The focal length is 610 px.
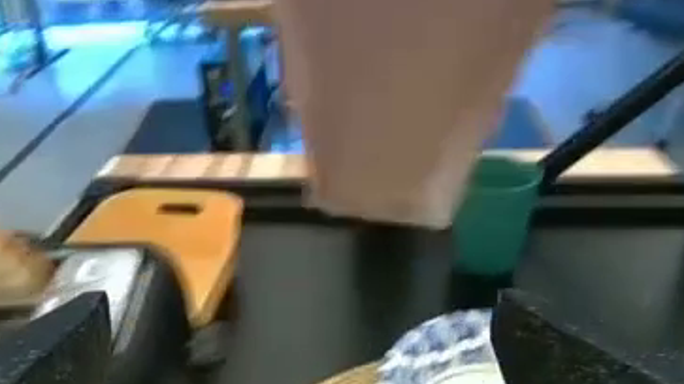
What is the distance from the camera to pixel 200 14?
1953 mm

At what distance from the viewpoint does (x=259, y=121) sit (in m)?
2.54

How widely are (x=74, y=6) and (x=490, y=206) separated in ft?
14.02

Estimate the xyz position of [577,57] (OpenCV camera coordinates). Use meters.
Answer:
(1.245, -0.721, 3.529)

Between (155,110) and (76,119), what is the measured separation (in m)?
0.44

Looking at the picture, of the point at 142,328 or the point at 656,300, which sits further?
the point at 656,300

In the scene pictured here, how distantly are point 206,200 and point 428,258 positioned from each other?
0.785 ft

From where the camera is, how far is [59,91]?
366.9cm

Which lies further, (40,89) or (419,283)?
(40,89)

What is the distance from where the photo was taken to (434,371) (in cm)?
47.6

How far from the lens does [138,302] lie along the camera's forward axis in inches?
11.95

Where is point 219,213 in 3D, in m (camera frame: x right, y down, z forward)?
(-0.126, 0.022, 0.613)

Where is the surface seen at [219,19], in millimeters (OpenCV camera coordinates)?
(-398, -558, 1956)

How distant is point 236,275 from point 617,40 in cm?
361.4

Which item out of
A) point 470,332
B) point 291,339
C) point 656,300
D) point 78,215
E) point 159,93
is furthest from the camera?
point 159,93

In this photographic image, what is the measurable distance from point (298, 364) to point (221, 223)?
0.17m

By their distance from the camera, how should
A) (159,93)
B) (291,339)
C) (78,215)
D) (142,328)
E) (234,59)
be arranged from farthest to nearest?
1. (159,93)
2. (234,59)
3. (78,215)
4. (291,339)
5. (142,328)

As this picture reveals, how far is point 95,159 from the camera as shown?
2765mm

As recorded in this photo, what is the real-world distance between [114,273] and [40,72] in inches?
169.62

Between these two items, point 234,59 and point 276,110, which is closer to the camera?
point 234,59

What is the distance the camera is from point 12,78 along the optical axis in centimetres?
385.2

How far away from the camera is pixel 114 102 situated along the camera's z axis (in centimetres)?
344.7

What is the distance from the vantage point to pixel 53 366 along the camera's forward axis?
0.248 ft
